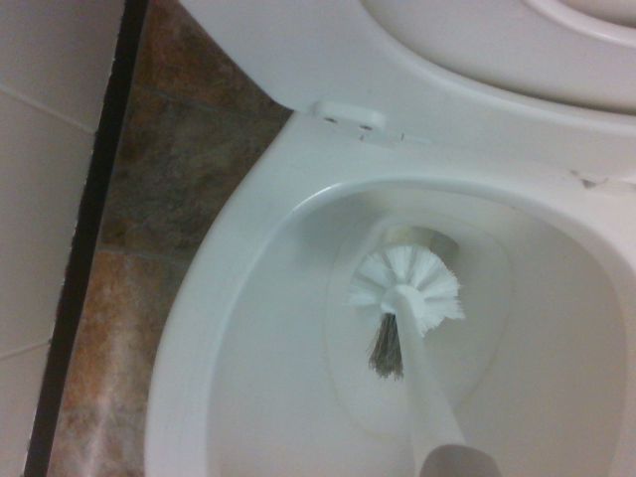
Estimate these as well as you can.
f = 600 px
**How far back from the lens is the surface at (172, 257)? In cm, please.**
75.7

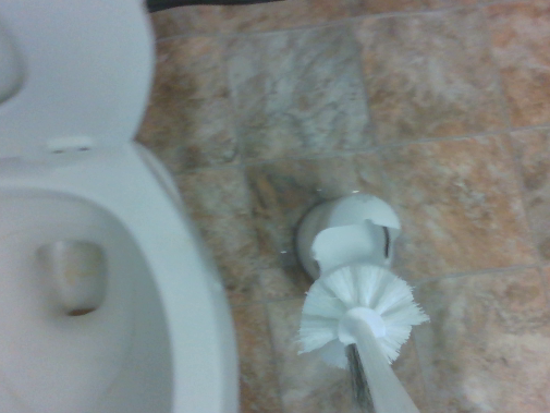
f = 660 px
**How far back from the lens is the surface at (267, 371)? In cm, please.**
91.5

